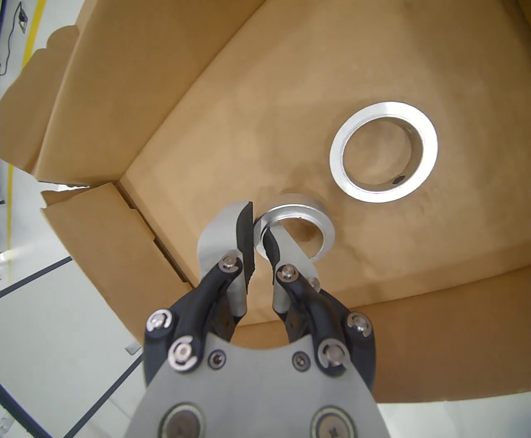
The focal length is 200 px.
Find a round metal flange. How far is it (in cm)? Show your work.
Pixel: (412, 119)
Endpoints: (330, 152), (437, 152)
Apparent span = 437 - 330 = 107 px
Physical span ≈ 4.9 cm
Distance = focal length × physical span / apparent span = 200 × 4.9 / 107 = 9.2 cm
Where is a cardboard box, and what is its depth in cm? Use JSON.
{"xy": [179, 110], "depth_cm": 14.8}
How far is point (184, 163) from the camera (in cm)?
16.4
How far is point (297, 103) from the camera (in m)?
0.115
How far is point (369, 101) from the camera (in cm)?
10.1
